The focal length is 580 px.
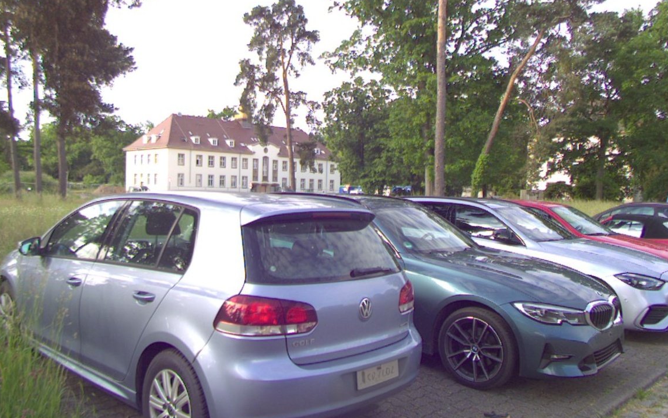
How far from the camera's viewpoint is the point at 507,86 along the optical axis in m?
52.5

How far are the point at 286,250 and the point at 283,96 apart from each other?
61.1 metres

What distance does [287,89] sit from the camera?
6100 centimetres

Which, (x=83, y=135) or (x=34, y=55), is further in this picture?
(x=83, y=135)

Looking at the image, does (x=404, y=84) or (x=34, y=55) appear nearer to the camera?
(x=34, y=55)

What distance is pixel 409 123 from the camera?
53560 mm

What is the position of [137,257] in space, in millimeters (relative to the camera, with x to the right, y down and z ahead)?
(-1246, 298, 3563)

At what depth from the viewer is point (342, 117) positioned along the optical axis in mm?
77876

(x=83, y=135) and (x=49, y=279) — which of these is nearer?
(x=49, y=279)

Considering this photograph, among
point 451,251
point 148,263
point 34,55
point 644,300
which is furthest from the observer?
point 34,55

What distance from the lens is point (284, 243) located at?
3463mm

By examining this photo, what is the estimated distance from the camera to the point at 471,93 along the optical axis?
52300 millimetres

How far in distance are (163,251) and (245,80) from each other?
58.1 m

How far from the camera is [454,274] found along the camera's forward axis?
5.01m

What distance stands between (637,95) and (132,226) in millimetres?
64601

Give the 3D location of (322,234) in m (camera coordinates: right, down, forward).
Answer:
(-0.08, 0.16, 3.69)

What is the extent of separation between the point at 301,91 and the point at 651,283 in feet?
188

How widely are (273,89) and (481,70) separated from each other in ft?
72.1

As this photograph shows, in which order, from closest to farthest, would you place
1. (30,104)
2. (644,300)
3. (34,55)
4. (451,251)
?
(451,251) → (644,300) → (30,104) → (34,55)

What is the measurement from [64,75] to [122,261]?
503 centimetres

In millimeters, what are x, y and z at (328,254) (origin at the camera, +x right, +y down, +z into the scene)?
(-44, 274, 3628)

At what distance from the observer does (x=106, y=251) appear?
3.80 m

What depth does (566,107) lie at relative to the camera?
51.0 meters
